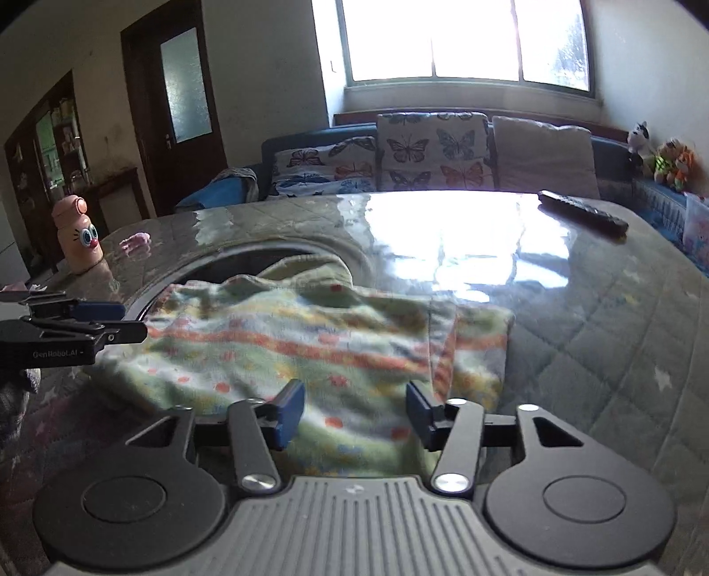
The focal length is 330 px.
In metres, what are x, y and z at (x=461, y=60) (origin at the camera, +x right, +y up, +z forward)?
(0.839, 1.928, 1.935)

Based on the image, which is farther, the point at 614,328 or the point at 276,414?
the point at 614,328

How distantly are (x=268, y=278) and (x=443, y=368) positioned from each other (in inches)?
8.18

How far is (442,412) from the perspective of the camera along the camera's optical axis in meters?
0.097

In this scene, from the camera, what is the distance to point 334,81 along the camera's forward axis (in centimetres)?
187.9

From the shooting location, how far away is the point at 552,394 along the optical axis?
0.570 feet

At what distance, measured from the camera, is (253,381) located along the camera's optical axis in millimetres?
191

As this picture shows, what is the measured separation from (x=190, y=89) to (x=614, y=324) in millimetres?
2994

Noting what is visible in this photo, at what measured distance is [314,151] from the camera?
1.696 m

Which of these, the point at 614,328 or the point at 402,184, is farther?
the point at 402,184

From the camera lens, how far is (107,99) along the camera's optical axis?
71.57 inches

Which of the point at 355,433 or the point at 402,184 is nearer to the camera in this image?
the point at 355,433

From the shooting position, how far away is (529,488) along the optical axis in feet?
0.162

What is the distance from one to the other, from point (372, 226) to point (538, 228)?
0.738 feet

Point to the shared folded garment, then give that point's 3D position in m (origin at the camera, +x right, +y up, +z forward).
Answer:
[309,346], at (-0.029, -0.026, 0.214)

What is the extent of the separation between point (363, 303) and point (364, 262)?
97mm

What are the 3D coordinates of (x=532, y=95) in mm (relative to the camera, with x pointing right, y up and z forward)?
(1360, 1609, 1846)

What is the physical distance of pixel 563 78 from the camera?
1.760 metres
